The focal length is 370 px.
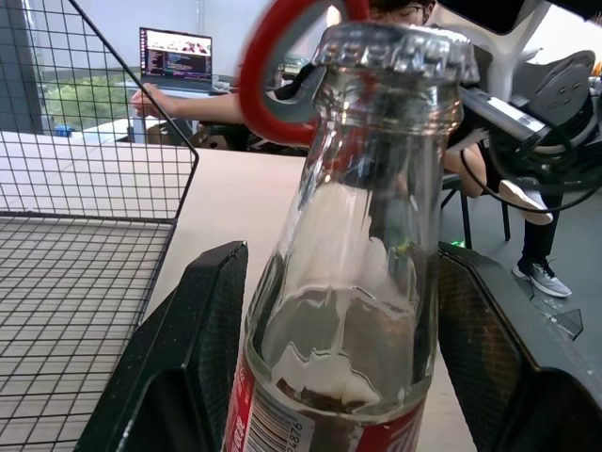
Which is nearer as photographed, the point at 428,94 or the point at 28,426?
the point at 428,94

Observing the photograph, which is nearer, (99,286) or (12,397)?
(12,397)

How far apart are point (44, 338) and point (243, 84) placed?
0.732ft

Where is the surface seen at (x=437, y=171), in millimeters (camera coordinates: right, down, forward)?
(28, -11, 77)

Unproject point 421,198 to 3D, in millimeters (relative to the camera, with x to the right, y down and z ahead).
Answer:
(24, -6, 74)

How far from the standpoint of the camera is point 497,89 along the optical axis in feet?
0.55

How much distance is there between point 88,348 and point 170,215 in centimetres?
18.7

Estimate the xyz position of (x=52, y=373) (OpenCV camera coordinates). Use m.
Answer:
(-0.135, 0.080, 0.198)

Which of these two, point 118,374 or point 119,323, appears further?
point 119,323

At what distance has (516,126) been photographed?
0.14 metres

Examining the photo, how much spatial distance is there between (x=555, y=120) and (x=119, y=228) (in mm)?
367

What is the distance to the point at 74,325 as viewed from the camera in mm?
231

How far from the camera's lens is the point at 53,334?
0.22 meters

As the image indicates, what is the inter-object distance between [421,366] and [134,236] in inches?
12.48

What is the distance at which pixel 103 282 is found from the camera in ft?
0.90

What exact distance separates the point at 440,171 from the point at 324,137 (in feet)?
0.08

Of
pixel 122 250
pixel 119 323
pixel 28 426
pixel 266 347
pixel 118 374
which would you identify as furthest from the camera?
pixel 122 250

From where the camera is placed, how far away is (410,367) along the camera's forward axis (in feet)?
0.24

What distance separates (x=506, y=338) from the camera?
0.06 metres

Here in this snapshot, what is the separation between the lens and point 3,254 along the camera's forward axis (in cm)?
29.1

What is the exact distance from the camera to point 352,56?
69 millimetres

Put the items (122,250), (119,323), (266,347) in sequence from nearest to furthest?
(266,347)
(119,323)
(122,250)

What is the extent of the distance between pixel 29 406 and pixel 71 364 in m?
0.03
